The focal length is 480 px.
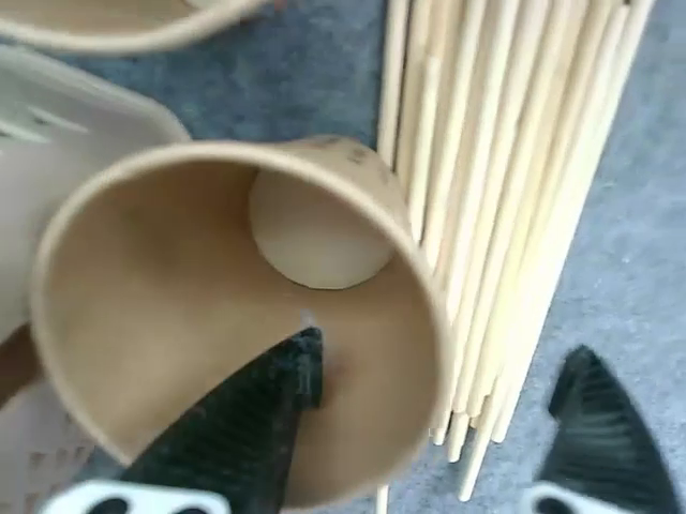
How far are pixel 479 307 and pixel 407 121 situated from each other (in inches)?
2.70

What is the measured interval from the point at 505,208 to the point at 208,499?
12.1cm

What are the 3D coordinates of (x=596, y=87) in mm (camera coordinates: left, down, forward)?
(-72, -51, 145)

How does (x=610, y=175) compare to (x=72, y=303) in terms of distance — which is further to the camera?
(x=610, y=175)

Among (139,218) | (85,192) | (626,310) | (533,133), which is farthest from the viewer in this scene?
(626,310)

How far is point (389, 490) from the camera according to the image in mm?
217

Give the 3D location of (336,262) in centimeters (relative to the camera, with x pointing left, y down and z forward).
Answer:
(0.6, 0.2, 16.9)

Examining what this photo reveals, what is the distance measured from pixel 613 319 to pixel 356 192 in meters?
0.154

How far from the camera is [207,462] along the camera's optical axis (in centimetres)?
8.4

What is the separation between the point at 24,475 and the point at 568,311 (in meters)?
0.178

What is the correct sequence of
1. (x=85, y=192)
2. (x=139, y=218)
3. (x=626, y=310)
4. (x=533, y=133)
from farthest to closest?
(x=626, y=310) > (x=533, y=133) > (x=139, y=218) > (x=85, y=192)

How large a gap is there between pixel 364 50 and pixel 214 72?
4.7cm

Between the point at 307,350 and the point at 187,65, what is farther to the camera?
the point at 187,65

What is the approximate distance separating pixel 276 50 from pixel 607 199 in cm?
12.0

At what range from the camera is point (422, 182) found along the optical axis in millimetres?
156

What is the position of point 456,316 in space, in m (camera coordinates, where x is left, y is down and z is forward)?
(-0.036, 0.021, 0.171)

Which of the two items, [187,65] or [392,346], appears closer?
[392,346]

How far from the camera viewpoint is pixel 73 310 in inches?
3.72

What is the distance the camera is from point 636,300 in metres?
0.181

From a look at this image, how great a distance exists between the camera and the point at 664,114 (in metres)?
0.156

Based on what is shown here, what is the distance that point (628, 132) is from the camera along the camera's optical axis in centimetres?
15.8

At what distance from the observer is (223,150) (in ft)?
0.231

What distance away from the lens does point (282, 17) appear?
5.70 inches
